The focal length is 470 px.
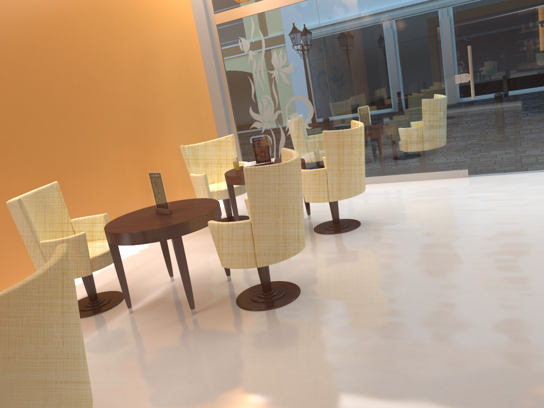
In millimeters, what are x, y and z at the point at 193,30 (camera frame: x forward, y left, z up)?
(6770, 1134, 2500)

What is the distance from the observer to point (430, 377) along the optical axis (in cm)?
222

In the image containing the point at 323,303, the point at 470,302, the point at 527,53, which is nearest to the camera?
the point at 470,302

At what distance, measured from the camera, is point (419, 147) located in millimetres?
6008

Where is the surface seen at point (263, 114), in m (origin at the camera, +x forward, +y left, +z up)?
(6.84, 0.13, 1.30)

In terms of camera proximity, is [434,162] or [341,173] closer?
[341,173]

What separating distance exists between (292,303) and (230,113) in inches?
173

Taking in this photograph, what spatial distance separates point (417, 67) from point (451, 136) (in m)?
0.95

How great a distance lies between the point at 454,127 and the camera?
18.9 feet

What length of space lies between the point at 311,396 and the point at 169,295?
185 cm

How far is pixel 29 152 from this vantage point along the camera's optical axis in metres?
4.41

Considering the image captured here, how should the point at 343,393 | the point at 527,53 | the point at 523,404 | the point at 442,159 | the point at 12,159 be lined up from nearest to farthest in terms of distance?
the point at 523,404
the point at 343,393
the point at 12,159
the point at 527,53
the point at 442,159

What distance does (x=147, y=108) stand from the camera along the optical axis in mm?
5851

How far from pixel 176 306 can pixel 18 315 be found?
2.15m

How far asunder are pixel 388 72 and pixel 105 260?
4133 mm

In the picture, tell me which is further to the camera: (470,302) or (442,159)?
(442,159)

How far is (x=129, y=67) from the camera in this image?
18.4 ft

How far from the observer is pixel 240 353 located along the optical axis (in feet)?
8.98

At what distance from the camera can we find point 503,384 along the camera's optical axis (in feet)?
6.85

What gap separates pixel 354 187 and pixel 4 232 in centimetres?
317

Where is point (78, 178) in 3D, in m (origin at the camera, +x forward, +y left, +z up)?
(4.89, 2.00, 0.27)

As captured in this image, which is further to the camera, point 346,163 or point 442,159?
point 442,159

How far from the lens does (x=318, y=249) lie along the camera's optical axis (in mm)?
4233
